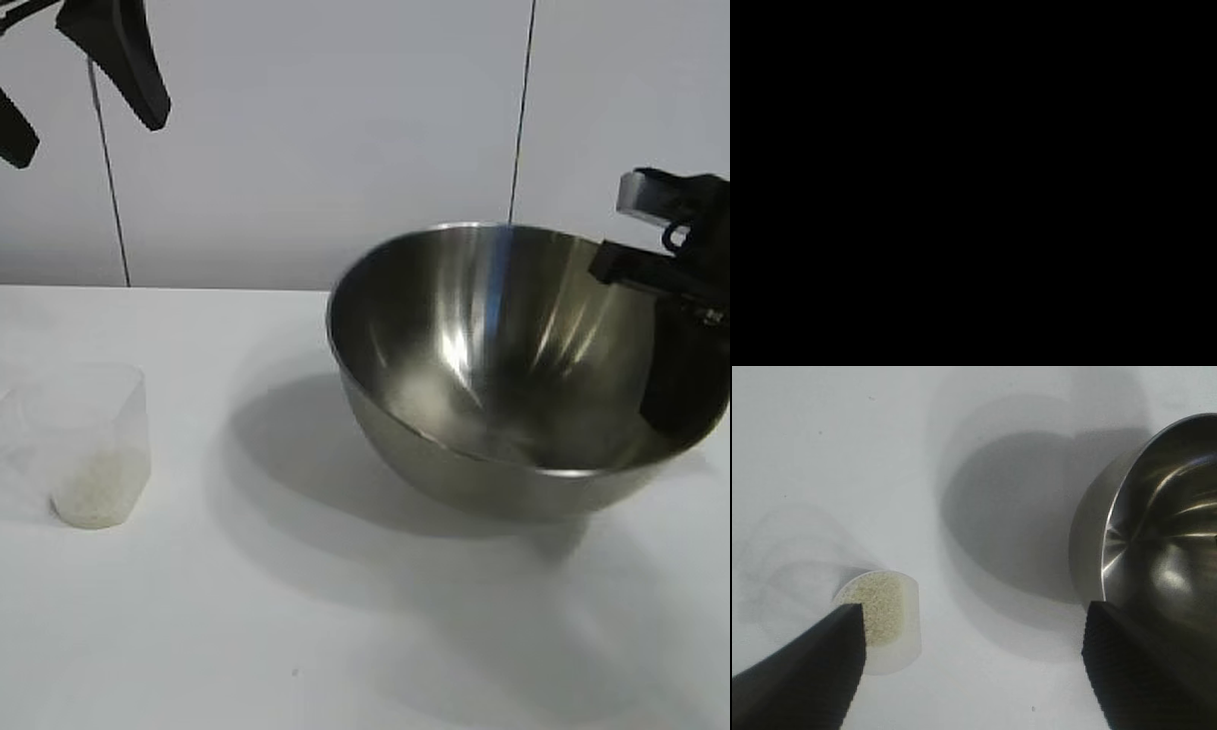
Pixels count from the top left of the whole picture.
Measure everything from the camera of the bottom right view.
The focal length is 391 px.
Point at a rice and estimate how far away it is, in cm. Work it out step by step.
Location: (880, 605)
Endpoints: (857, 578), (900, 633)
Size in pixels = √((900 - 857)² + (633 - 578)²) = 70 px
True size ≈ 6.3 cm
Depth = focal length · true size / size in pixels = 391 · 6.3 / 70 = 35.2 cm
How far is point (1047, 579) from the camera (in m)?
0.399
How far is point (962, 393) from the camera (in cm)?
38.0
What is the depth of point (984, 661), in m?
0.376
